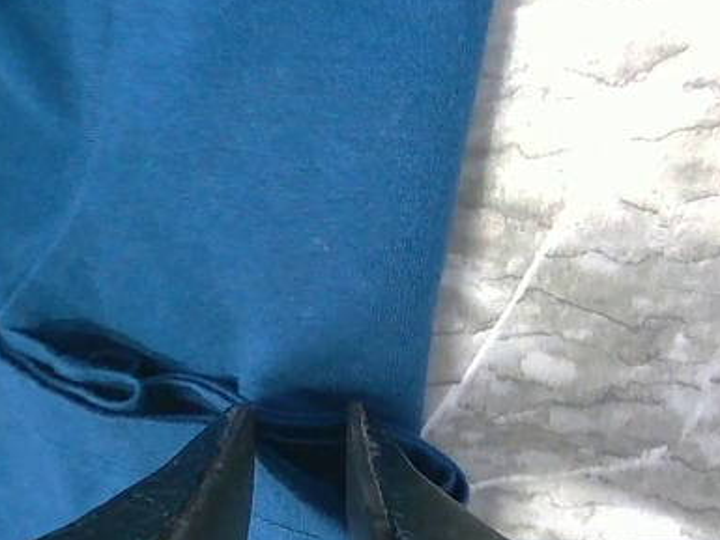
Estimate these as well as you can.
**Question:** Determine the distance from the spot at pixel (517, 133) to the spot at pixel (395, 404).
A: 153 mm
B: 56 mm
C: 93 mm
D: 253 mm
**Answer:** B: 56 mm

**Question:** How far into the scene is the spot at pixel (520, 271), counting from the camera?
A: 137 mm
B: 197 mm
**Answer:** A: 137 mm

**Question:** How long would a straight line from the spot at pixel (485, 109) to the spot at pixel (236, 32) be?
A: 24 mm
B: 44 mm
**Answer:** B: 44 mm

